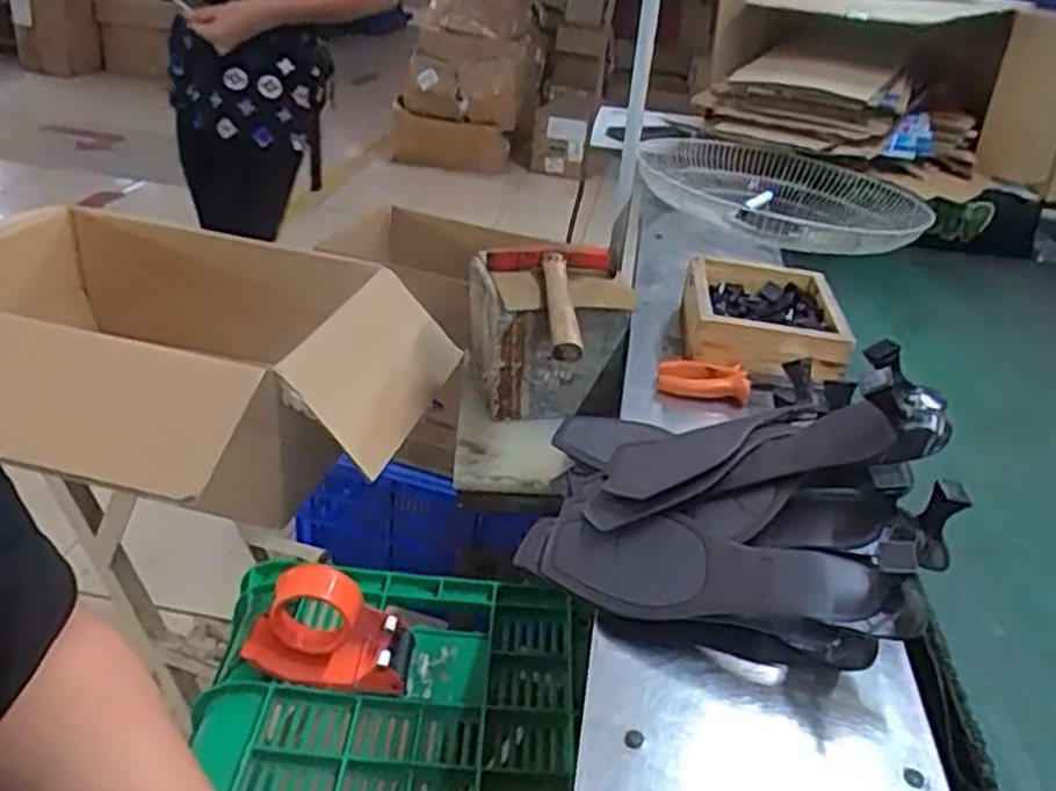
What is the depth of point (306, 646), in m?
0.71
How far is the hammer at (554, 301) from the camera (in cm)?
86.9
